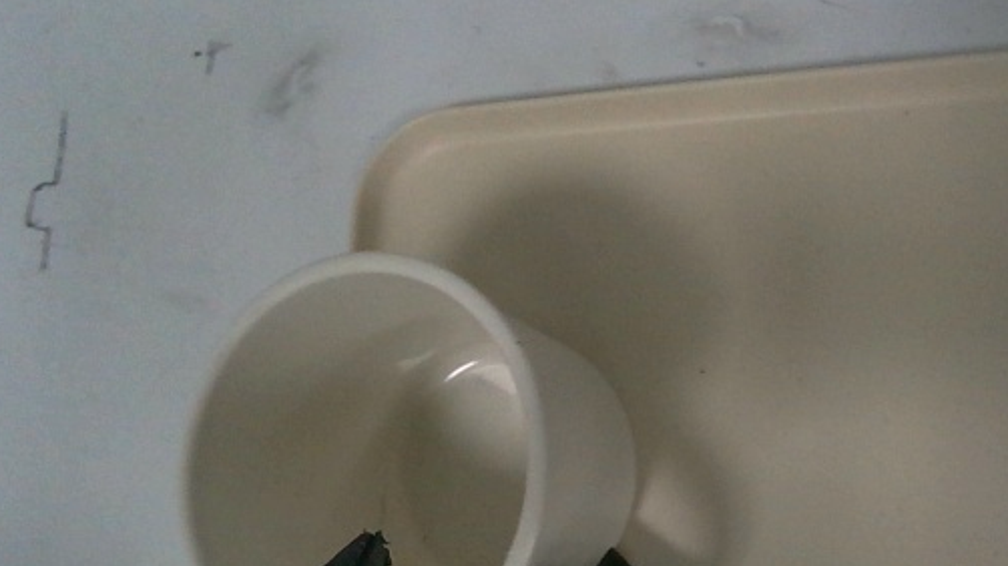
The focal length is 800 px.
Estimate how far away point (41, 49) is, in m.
0.35
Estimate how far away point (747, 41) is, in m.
0.25
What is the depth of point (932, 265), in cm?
22.5
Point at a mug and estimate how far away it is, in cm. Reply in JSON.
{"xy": [376, 400], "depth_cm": 25.2}
